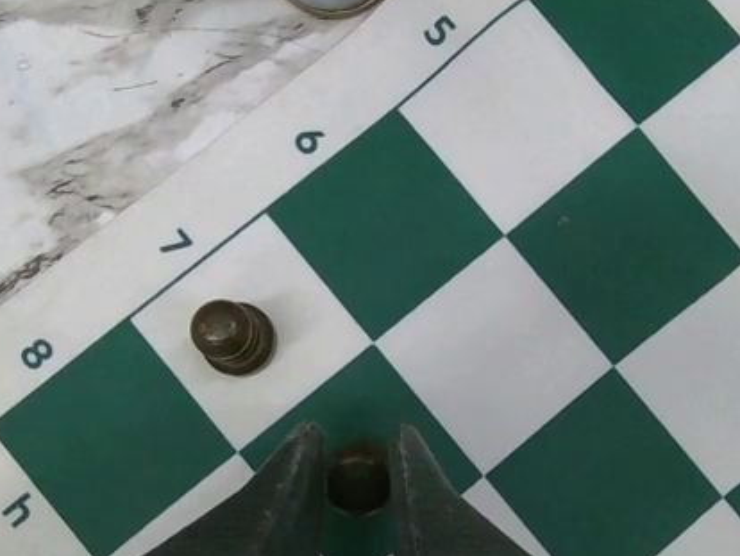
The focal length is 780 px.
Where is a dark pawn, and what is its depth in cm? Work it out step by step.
Position in the image: (356, 474)
Edges: (358, 442), (358, 515)
Apparent span = 515 - 442 = 73 px
Real span: about 1.5 cm
Depth = focal length * real span / apparent span = 780 * 1.5 / 73 = 16.0 cm
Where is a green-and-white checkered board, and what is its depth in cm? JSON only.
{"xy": [672, 224], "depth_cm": 17.1}
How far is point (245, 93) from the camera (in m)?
0.17
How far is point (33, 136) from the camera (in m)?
0.17
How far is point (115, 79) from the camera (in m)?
0.17
